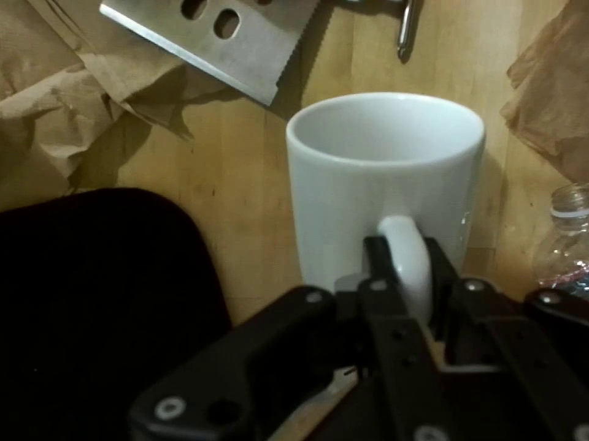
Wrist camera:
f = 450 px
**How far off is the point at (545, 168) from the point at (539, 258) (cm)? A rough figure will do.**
5 cm.

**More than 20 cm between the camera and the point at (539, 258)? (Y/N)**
Y.

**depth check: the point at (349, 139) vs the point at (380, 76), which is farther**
The point at (380, 76).

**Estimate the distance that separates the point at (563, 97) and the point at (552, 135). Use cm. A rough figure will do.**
2 cm.

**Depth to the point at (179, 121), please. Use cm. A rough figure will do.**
24 cm.

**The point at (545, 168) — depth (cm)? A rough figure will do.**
26 cm.

